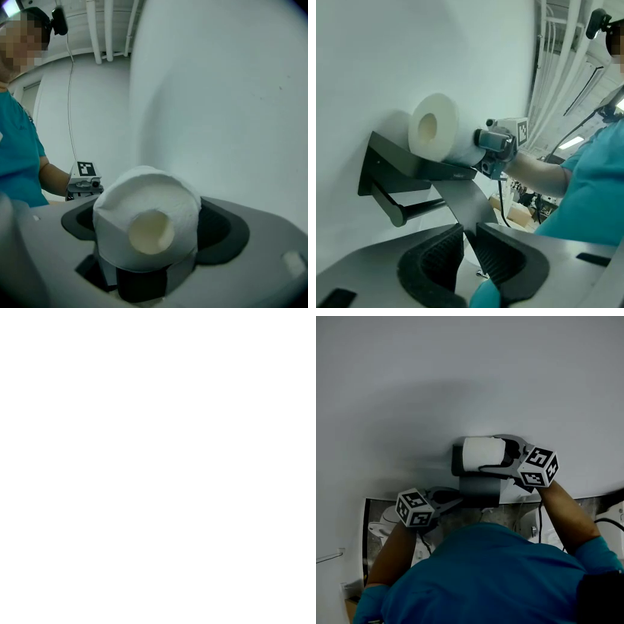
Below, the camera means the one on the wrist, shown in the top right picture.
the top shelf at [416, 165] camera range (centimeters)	9.0
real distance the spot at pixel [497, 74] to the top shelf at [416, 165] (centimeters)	47.5
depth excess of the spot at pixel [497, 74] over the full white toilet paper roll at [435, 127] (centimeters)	25.4
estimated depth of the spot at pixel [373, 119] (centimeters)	12.0
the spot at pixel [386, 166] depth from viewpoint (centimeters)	15.6
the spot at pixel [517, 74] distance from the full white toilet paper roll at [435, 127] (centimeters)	79.9
